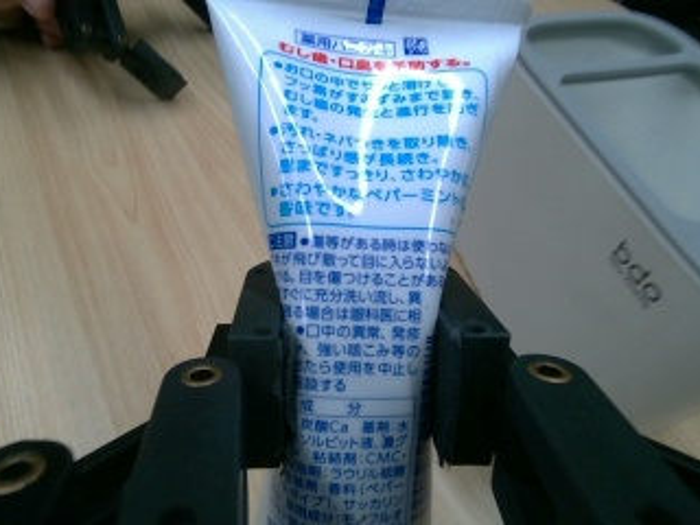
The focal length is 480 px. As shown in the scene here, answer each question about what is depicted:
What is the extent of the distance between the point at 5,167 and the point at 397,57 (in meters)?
0.298

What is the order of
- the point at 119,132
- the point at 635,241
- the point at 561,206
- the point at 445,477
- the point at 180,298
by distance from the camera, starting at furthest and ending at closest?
the point at 119,132
the point at 180,298
the point at 445,477
the point at 561,206
the point at 635,241

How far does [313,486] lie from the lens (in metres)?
0.080

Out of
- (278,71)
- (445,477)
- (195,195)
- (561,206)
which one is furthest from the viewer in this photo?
(195,195)

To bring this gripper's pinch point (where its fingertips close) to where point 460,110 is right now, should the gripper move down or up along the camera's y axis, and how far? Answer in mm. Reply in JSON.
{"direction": "up", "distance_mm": 31}

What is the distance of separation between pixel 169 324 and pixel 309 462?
0.555 feet

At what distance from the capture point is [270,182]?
0.250ft

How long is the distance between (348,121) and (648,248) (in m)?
0.113

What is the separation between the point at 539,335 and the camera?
21.0 cm

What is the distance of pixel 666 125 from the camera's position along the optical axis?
20.8cm

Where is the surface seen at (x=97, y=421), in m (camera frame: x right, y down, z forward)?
(-0.110, 0.069, 0.198)

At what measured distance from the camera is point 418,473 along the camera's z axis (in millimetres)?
84

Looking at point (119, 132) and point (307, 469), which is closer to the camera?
point (307, 469)

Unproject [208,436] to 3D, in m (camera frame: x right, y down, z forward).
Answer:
(-0.017, 0.021, 0.056)

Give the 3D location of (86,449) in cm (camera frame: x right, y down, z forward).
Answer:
(-11.1, 7.9, 19.1)

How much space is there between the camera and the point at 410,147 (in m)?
0.077

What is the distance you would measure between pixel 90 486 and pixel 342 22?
0.252ft

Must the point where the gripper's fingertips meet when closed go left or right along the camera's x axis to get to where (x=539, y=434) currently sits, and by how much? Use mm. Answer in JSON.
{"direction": "right", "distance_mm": 25}

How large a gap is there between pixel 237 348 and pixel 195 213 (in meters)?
0.215

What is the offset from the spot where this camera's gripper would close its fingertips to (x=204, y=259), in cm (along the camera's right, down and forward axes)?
(-7.8, -0.8, 13.9)

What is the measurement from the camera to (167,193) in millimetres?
277

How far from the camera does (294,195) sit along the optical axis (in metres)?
0.076

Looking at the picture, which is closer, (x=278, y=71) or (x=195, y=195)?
(x=278, y=71)

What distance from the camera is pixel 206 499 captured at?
0.155 ft

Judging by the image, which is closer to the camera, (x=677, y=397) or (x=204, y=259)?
(x=677, y=397)

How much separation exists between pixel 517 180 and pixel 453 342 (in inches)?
5.59

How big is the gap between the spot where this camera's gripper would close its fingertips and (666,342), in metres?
0.103
